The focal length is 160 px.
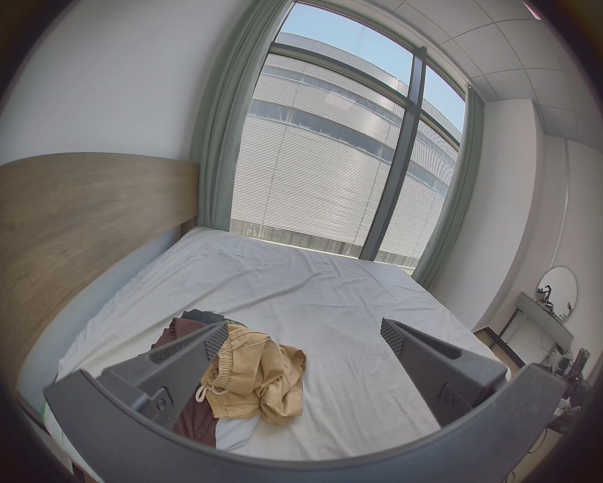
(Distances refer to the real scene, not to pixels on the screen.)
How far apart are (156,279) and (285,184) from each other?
1100mm

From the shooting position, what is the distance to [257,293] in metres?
0.688

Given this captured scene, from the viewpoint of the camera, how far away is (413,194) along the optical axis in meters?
1.438

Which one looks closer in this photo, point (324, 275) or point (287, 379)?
point (287, 379)

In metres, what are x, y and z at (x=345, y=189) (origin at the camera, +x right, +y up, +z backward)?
(0.400, 0.468, -1.407)

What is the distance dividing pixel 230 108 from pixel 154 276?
3.639 ft

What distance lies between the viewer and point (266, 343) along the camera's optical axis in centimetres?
33.0

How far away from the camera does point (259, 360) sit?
11.50 inches

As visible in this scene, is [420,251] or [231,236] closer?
[231,236]

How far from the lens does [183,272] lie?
638 mm

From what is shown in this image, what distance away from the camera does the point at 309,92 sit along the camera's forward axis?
1.065m

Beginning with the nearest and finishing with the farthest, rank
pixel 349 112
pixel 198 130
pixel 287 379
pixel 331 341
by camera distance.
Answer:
pixel 287 379 → pixel 331 341 → pixel 198 130 → pixel 349 112

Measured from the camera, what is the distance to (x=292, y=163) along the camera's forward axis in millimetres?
1254

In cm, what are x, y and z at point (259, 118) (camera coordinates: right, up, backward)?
(-33.1, 97.9, -108.7)

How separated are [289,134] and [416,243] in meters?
1.751

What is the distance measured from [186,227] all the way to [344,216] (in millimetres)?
1333

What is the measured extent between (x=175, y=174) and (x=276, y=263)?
2.629 feet

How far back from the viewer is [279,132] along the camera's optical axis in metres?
1.153

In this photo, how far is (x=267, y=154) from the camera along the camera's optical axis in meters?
1.194

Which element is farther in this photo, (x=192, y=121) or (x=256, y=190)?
(x=256, y=190)

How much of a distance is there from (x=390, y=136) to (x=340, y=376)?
1.854m

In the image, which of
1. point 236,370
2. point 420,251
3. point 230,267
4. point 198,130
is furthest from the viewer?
point 420,251

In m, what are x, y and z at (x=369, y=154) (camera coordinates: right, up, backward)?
(0.630, 0.801, -1.330)
